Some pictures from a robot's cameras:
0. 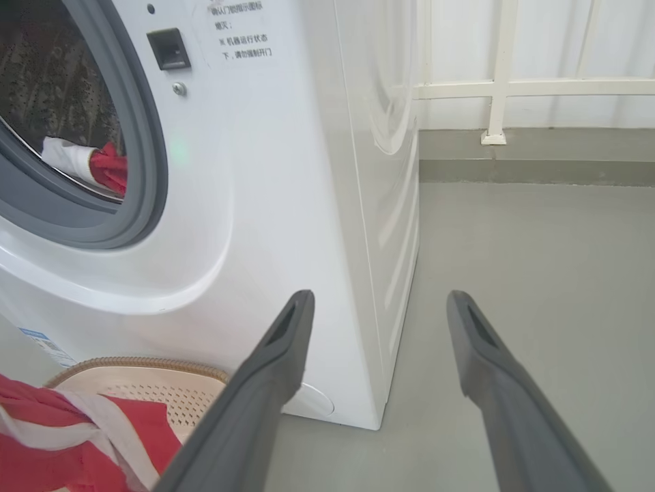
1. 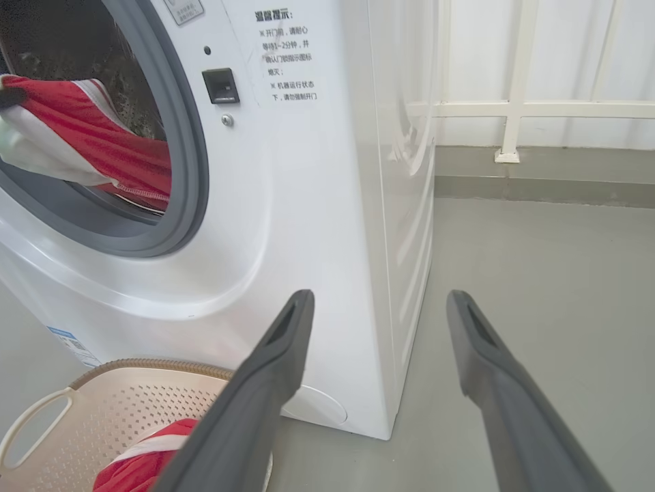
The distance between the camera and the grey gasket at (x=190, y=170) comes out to 0.280 m.
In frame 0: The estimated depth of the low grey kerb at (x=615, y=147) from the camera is 0.776 m.
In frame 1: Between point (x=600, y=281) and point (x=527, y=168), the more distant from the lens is point (x=527, y=168).
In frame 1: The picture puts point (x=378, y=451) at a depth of 0.429 m.
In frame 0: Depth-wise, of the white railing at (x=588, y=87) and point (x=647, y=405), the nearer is point (x=647, y=405).
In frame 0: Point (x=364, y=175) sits 0.260 m from the camera.
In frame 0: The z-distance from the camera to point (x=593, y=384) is 0.402 m.
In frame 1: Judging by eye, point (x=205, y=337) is 0.410 m from the camera.
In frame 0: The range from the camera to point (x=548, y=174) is 0.798 m.
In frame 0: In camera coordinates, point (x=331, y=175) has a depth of 0.205 m.
